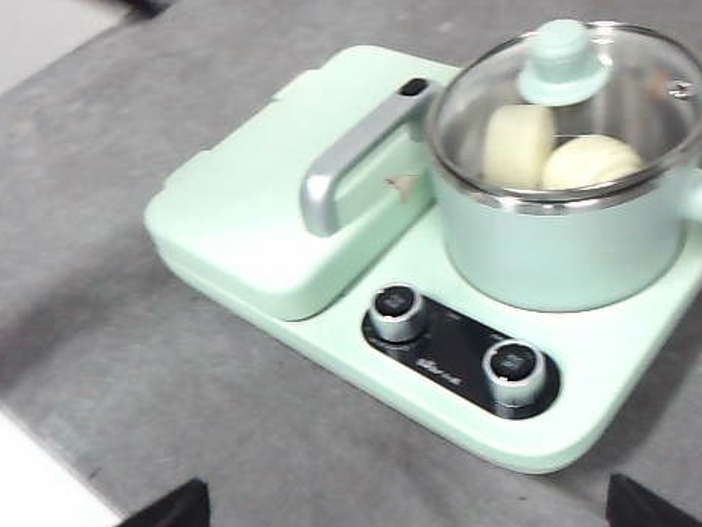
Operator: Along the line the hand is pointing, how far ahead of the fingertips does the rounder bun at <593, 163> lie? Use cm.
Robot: approx. 30 cm
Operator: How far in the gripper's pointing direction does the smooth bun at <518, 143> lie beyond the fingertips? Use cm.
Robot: approx. 32 cm
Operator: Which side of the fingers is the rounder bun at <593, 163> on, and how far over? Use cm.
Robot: right 11 cm
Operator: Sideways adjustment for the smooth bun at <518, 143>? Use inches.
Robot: right 3 in
